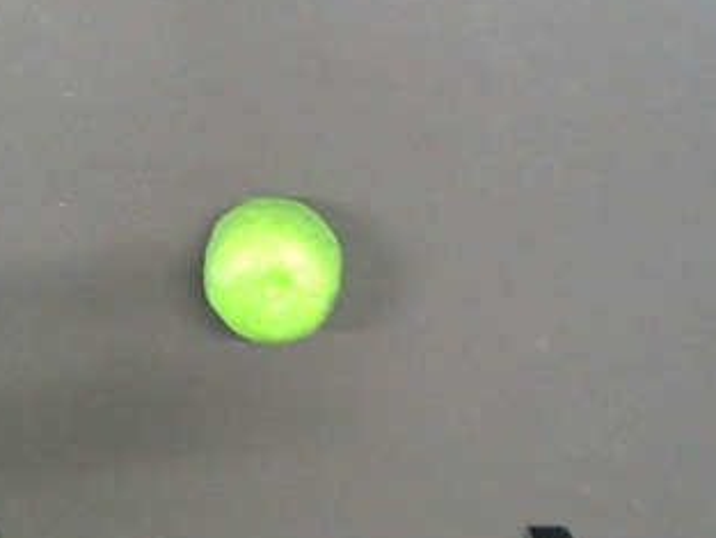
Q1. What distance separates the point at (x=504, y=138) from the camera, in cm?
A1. about 49.6 centimetres

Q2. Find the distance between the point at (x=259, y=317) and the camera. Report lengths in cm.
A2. about 44.1 centimetres

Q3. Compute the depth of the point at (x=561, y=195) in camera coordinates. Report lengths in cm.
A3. about 50.6 centimetres

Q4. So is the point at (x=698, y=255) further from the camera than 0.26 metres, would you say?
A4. yep

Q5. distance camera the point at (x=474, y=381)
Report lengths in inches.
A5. about 20.9 inches

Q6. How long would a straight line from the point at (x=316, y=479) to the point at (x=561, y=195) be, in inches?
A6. about 8.8 inches

